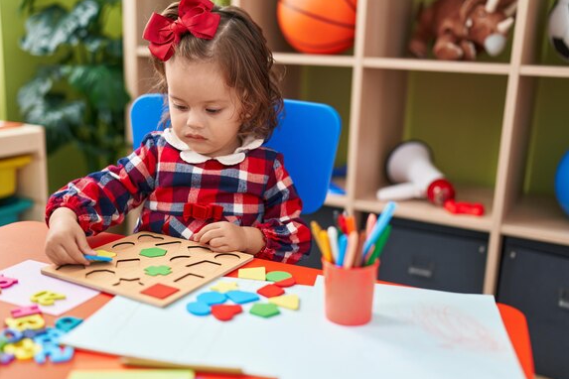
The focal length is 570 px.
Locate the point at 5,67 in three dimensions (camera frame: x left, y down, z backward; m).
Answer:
(0.98, -0.43, -1.98)

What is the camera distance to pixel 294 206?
0.94 meters

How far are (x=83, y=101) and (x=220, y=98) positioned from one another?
1.34 m

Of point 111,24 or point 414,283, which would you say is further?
point 111,24

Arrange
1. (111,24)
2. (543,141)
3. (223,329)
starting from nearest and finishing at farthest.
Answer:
(223,329), (543,141), (111,24)

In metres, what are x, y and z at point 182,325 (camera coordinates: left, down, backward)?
(0.10, 0.14, -0.56)

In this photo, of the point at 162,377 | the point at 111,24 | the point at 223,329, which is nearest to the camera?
the point at 162,377

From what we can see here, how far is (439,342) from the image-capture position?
554 millimetres

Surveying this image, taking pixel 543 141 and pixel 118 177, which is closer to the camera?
pixel 118 177

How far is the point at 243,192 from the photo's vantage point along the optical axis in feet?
3.05

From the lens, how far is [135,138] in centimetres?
112

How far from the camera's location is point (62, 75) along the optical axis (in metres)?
1.96

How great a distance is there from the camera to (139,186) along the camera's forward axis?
0.93 m

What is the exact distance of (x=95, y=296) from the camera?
625 mm

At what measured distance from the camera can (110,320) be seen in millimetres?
569

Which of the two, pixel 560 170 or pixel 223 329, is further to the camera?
pixel 560 170

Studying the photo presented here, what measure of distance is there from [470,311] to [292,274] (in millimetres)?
210

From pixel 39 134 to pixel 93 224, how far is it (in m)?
0.76

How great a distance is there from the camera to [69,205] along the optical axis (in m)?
0.80

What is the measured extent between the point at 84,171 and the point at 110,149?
37 cm

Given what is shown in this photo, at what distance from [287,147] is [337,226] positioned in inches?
18.3

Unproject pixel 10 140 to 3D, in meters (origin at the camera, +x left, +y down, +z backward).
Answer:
(0.68, -0.12, -1.39)

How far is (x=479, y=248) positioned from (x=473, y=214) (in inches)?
3.7
